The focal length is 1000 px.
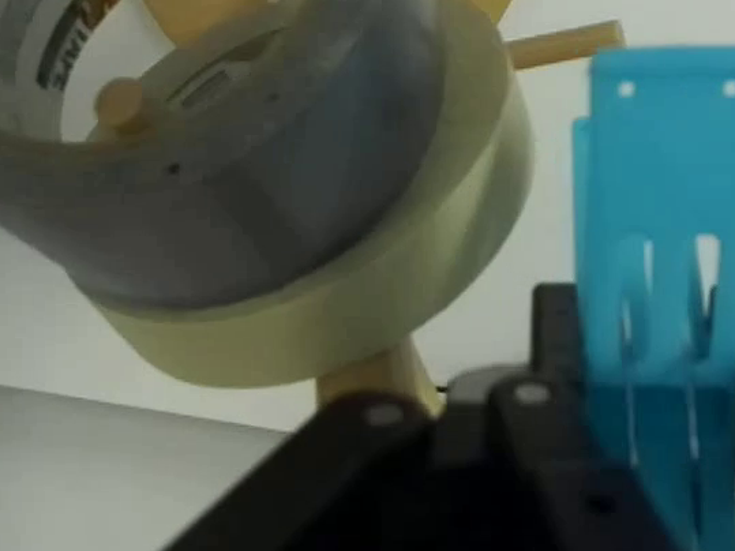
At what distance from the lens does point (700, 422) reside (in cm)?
14.7

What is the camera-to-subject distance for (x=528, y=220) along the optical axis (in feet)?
1.704

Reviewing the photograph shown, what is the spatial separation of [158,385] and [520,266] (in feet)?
0.710

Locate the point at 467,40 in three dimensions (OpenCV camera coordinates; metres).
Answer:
(0.022, -0.051, 0.214)

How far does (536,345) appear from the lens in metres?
0.142

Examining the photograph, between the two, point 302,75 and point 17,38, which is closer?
point 302,75

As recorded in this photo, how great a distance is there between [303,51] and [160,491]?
47.0cm

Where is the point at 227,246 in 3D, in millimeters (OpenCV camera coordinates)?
(-23, -5, 170)

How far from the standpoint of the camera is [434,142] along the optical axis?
0.197 m

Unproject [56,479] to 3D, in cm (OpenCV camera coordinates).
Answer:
(-16.9, 11.1, 57.2)

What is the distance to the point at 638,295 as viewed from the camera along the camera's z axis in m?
0.144

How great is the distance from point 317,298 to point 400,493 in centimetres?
7.4

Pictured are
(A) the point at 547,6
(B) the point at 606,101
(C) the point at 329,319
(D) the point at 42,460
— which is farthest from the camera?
(D) the point at 42,460

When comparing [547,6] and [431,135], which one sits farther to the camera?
[547,6]

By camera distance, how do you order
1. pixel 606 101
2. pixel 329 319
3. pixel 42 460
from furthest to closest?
pixel 42 460, pixel 329 319, pixel 606 101

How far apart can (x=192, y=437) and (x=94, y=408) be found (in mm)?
59

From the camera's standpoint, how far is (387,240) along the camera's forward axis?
187 millimetres

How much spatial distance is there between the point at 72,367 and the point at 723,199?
1.595ft

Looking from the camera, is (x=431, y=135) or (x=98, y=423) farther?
(x=98, y=423)

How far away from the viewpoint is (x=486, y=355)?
1.931 ft

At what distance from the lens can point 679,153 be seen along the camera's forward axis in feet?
0.441

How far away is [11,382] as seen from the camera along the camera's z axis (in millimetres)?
575
